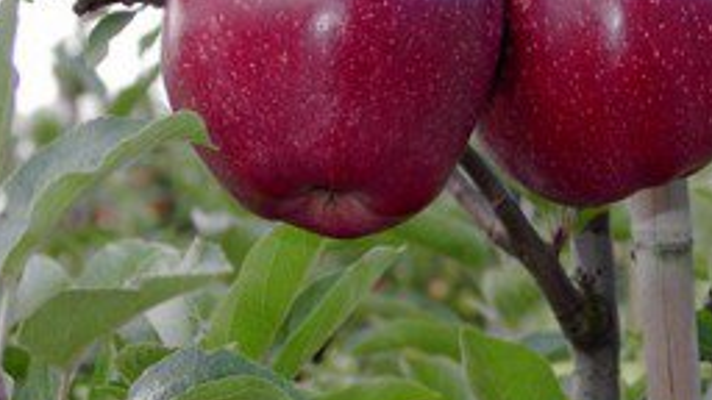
### Which would the camera see as farther away: the ripe red apple located at (332, 45) or the wooden stake located at (671, 376)?
The wooden stake.

### Depth-wise, point (212, 37) or the thin twig located at (532, 251): which comes first?
Point (212, 37).

### 36 centimeters — is point (324, 145) closer than that to the camera? (Y/N)
N.

### How far is it from the ripe red apple located at (332, 45) over to the thin twig located at (532, 251)?
13.2 centimeters.

### How far into the scene is point (616, 104), counting from the camera?
64.0 centimeters.

### what is distance of point (182, 76) to the camera
62.6 centimeters.

